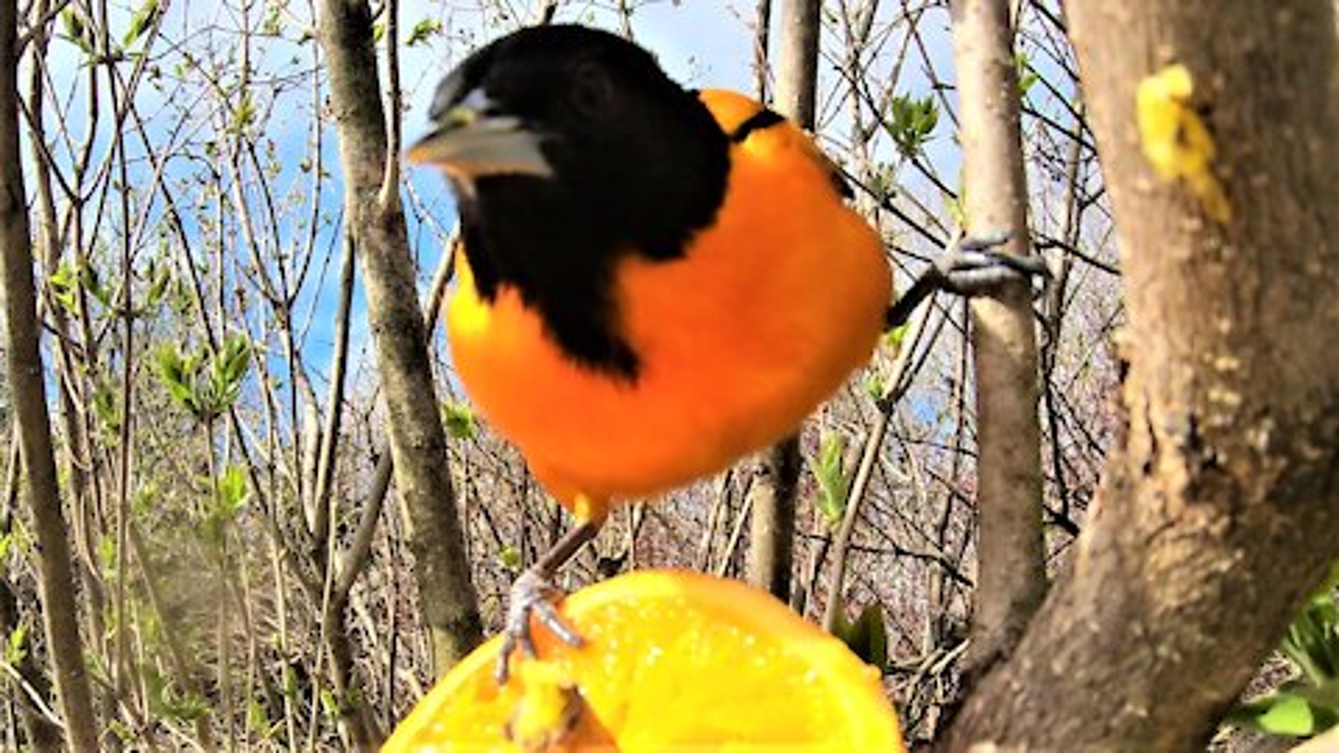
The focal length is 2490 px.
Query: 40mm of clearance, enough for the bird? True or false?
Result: False
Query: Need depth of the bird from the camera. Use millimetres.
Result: Around 361mm
